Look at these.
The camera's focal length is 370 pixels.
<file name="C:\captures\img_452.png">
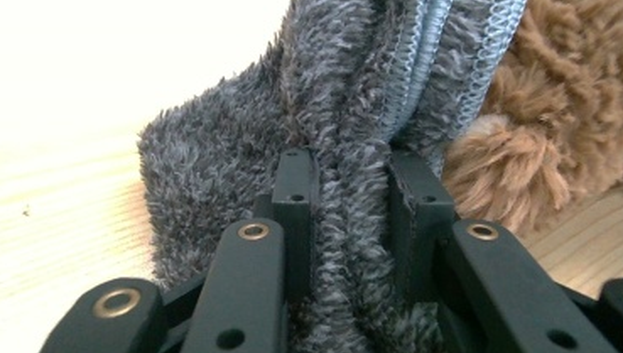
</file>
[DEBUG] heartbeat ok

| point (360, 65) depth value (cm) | 10 |
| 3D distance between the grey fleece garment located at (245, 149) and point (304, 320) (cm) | 6 |
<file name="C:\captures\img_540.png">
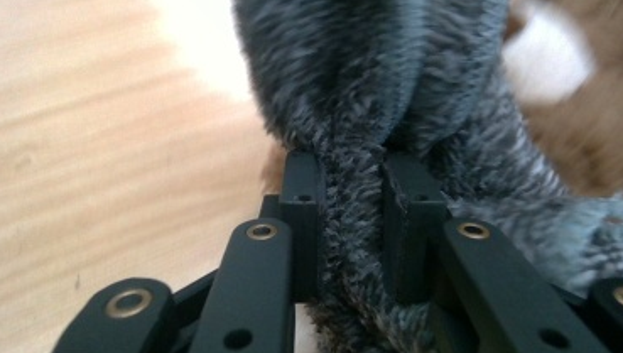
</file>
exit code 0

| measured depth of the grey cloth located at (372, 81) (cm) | 9 |
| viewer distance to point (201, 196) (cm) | 21 |
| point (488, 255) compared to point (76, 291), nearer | point (488, 255) |
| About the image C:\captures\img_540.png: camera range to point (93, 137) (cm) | 23 |
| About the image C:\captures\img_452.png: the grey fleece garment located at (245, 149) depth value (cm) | 12 |
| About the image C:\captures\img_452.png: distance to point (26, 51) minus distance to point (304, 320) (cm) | 12 |
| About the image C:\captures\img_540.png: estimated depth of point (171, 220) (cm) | 20 |
